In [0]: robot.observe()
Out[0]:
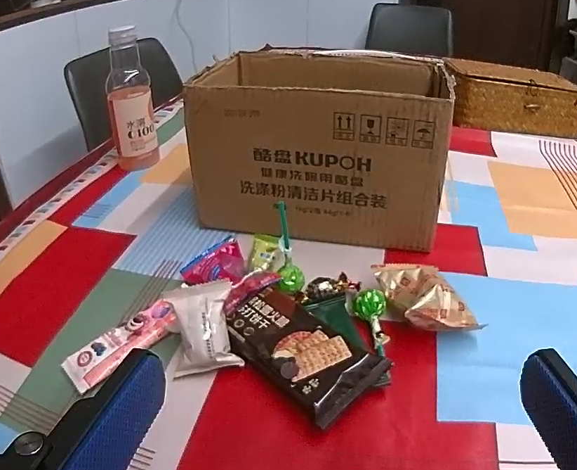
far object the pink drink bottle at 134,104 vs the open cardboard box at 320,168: The pink drink bottle
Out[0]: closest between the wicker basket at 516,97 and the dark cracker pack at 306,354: The dark cracker pack
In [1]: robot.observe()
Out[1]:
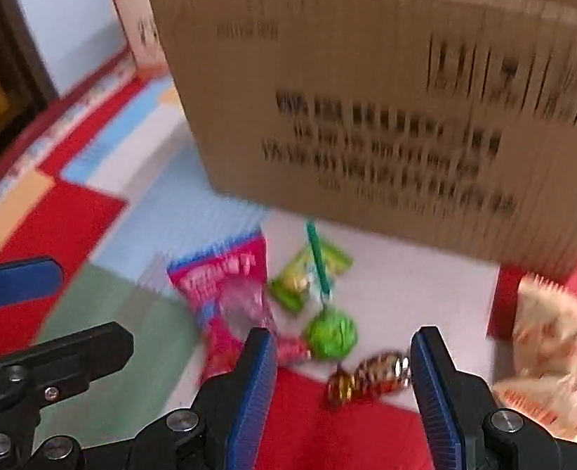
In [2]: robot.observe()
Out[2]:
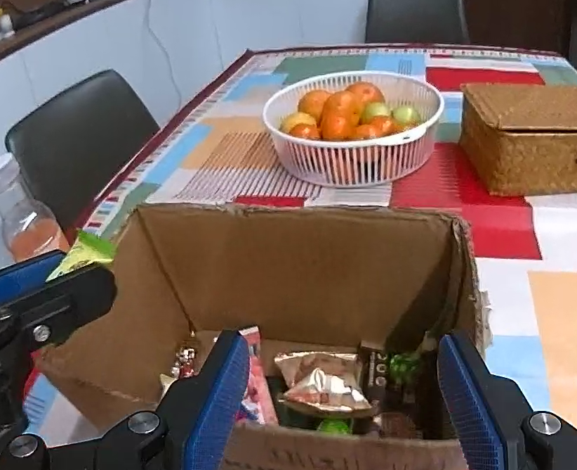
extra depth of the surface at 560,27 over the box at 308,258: 1.564 metres
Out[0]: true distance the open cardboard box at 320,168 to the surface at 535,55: 2.553 metres
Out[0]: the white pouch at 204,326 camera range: 0.284 metres
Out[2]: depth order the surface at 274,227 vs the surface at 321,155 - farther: The surface at 321,155
